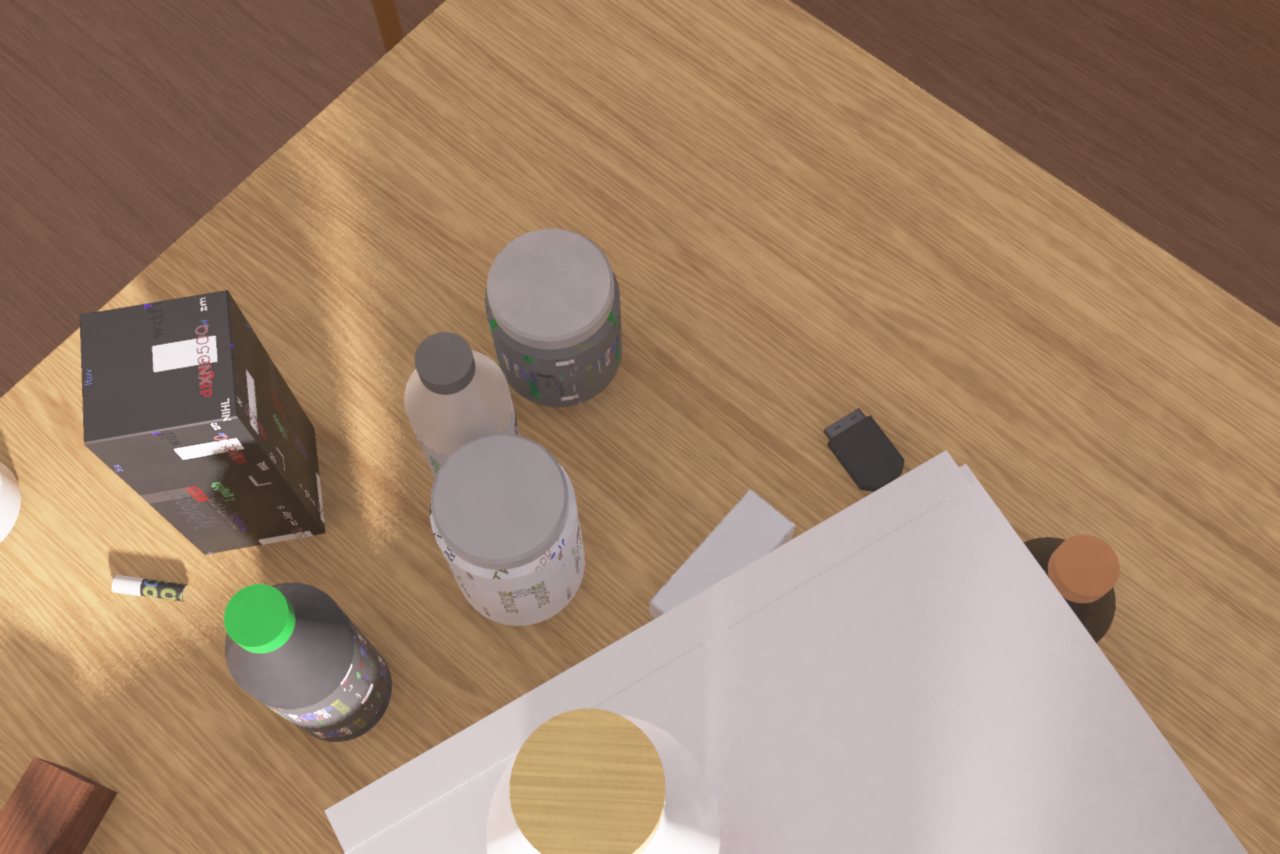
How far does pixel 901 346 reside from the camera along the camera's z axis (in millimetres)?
870

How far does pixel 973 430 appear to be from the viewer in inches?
33.37

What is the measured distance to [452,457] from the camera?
2.311ft

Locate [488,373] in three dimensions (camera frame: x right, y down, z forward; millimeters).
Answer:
(-82, -29, 720)

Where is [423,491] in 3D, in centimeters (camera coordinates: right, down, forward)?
(-13.5, 4.0, 83.5)

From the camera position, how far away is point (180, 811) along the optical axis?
764mm

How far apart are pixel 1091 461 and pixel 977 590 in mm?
369

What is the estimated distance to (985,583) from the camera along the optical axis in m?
0.508

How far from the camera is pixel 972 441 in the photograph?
84.5 centimetres

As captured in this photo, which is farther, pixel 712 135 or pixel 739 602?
pixel 712 135

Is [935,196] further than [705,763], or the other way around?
[935,196]

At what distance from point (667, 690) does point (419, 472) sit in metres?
0.383

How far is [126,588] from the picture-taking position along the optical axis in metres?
0.803

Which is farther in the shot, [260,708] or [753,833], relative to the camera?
[260,708]

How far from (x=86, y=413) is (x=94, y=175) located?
114.9 centimetres

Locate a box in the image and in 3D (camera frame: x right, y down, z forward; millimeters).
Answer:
(200, 422), at (-213, -2, 648)

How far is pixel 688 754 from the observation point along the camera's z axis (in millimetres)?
347

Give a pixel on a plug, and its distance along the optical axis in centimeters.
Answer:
(864, 451), 83.1 centimeters

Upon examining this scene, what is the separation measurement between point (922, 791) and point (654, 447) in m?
0.395
